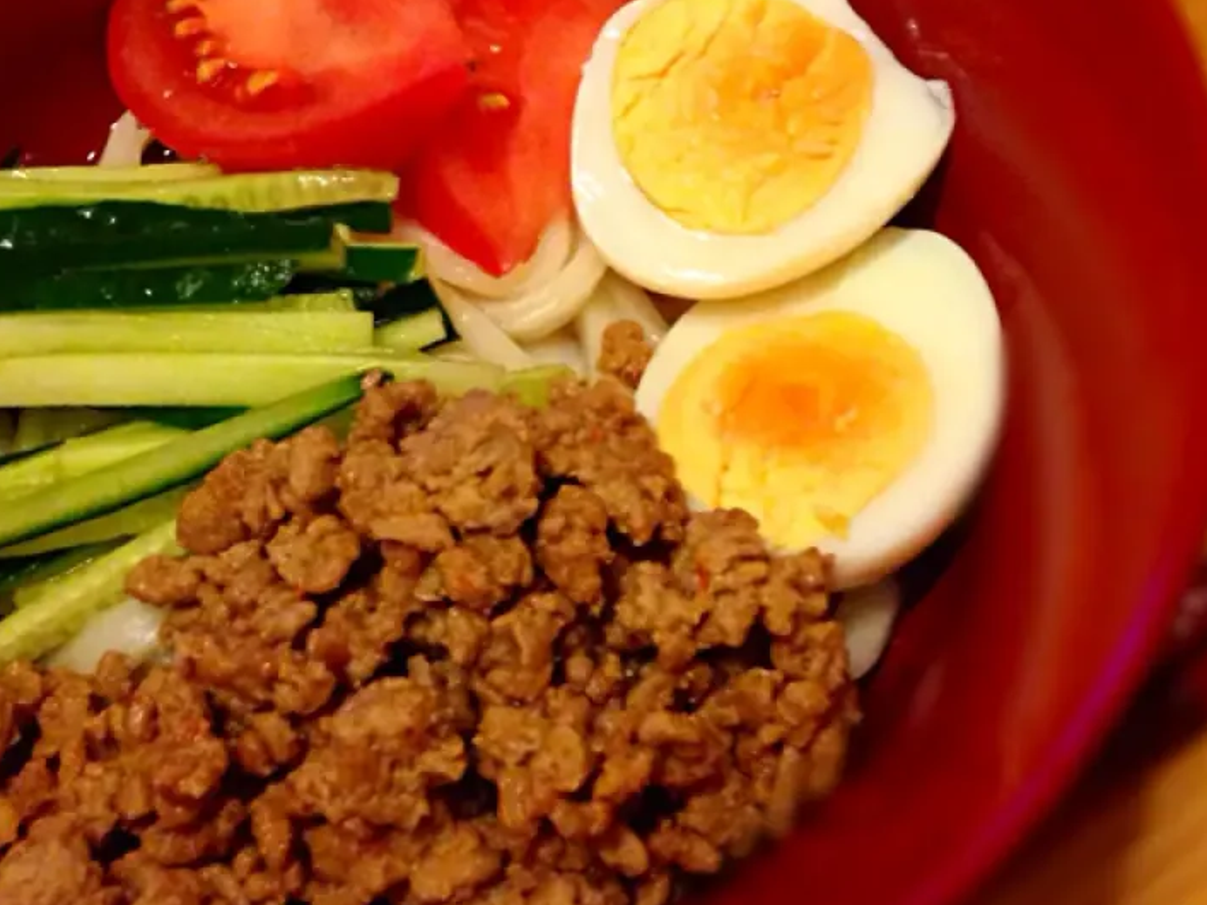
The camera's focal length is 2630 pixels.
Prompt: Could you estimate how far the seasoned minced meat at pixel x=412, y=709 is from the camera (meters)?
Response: 0.288 meters

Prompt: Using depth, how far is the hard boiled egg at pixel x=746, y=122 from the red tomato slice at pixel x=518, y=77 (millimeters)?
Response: 35 millimeters

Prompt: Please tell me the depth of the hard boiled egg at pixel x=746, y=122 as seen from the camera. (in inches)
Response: 13.4 inches

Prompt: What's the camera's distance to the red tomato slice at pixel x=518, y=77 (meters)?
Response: 0.355 meters

